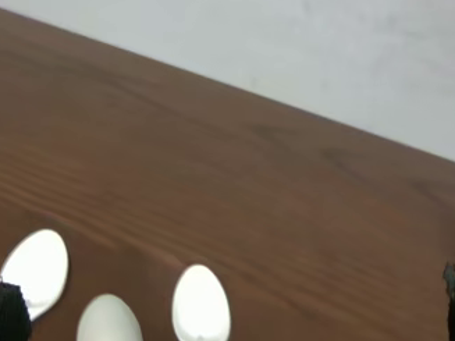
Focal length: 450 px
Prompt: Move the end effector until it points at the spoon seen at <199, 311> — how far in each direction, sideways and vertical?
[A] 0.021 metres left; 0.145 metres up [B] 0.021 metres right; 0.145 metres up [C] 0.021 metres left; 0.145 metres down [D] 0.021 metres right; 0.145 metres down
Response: [C] 0.021 metres left; 0.145 metres down

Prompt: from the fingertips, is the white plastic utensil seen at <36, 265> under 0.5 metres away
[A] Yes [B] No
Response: [A] Yes

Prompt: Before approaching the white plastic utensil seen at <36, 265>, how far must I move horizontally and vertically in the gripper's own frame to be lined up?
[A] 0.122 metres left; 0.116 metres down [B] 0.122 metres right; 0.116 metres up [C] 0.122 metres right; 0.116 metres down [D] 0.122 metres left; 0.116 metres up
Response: [A] 0.122 metres left; 0.116 metres down

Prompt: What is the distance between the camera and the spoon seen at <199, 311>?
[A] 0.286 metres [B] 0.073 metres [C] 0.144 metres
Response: [A] 0.286 metres

